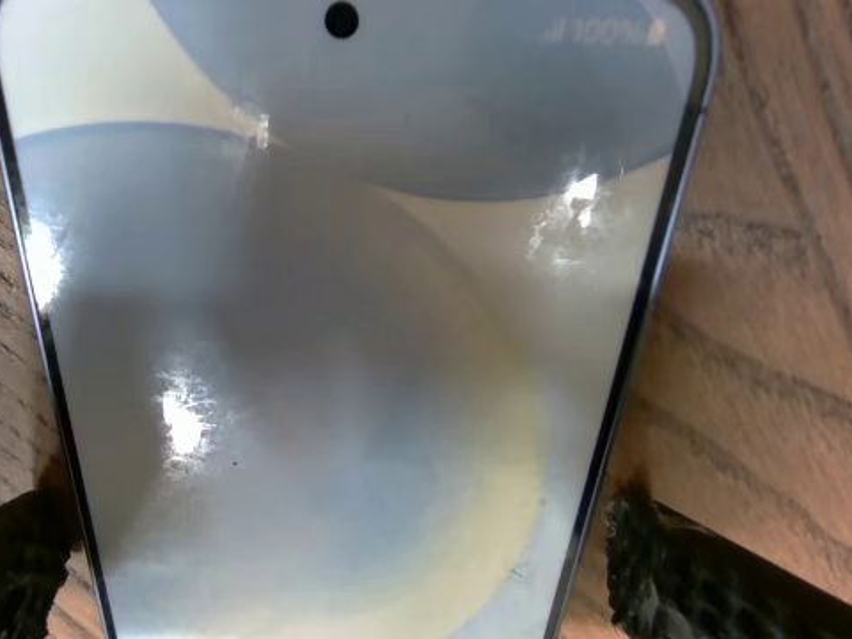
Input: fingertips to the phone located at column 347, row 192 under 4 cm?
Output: nope
